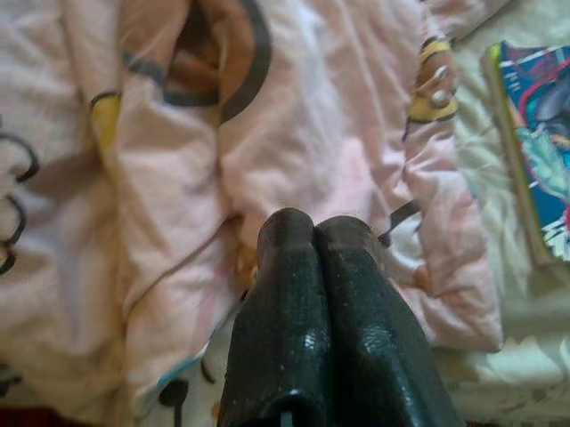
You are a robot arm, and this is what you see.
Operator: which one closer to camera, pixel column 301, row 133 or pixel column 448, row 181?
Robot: pixel column 301, row 133
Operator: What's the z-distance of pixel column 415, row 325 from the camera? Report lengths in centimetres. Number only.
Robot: 6.1
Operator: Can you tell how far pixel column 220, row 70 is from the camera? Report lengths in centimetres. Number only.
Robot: 21.1
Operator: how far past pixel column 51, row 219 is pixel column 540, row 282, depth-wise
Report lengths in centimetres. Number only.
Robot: 6.6
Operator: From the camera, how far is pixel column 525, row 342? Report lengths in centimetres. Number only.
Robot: 29.9
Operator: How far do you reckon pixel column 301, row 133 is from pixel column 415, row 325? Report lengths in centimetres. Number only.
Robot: 17.1
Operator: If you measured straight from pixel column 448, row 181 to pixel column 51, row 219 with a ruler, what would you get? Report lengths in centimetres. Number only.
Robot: 28.6
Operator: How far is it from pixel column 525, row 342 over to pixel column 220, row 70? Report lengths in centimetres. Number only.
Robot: 31.9
